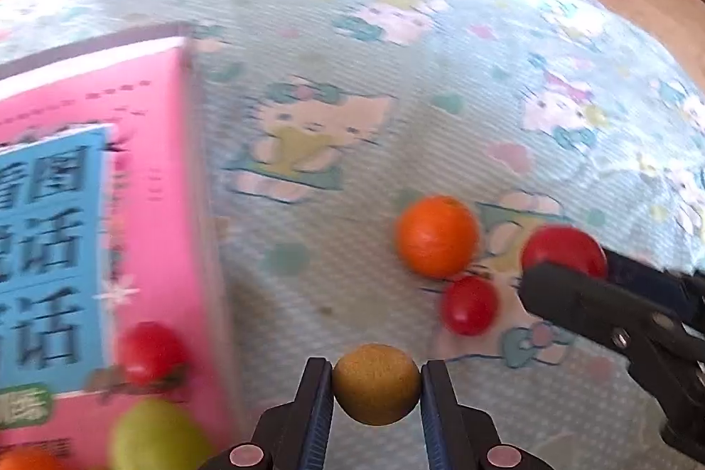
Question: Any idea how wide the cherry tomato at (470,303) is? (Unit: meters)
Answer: Around 0.028 m, I'd say.

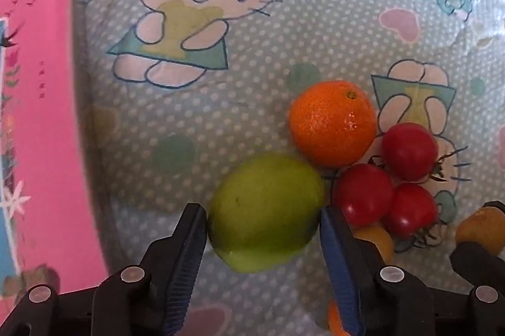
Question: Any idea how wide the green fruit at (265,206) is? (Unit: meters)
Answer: Around 0.051 m, I'd say.

